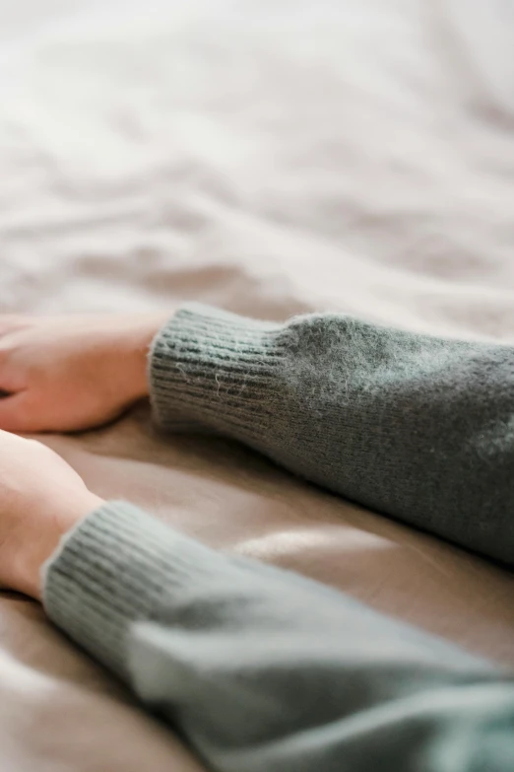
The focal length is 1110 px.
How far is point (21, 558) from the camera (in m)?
0.611
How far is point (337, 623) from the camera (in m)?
0.507
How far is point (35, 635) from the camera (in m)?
0.573
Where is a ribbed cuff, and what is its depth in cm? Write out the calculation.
Position in the image: (117, 579)
Edges: (60, 626), (176, 531)
Apparent size = sqrt((176 - 60)^2 + (626 - 531)^2) = 150 px
True size ≈ 7.5 cm
Distance = focal length * true size / apparent size = 1110 * 7.5 / 150 = 55.5 cm
